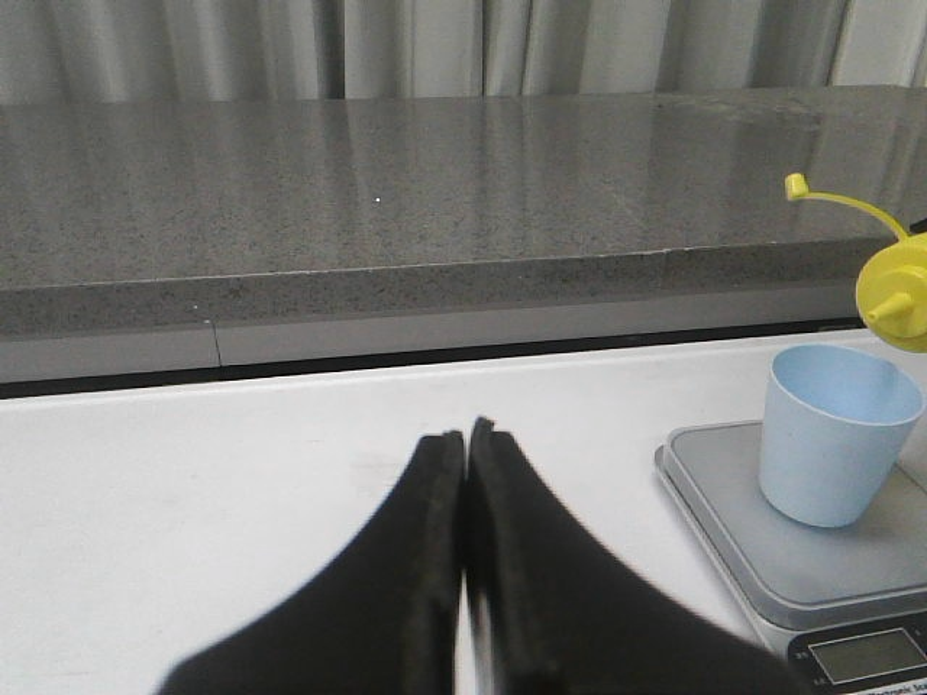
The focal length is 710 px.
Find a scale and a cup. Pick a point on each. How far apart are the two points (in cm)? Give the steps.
Scale: pixel (811, 536), depth ≈ 39.3 cm
Cup: pixel (835, 452), depth ≈ 36.1 cm
Difference across the image ≈ 5.2 cm
Depth difference = 39.3 - 36.1 = 3.2 cm
Straight-line distance = √(difference across the image² + depth difference²) = √(5.2² + 3.2²) = 6.1 cm
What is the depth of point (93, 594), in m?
0.402
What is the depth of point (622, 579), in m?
0.074
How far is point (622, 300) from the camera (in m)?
0.620
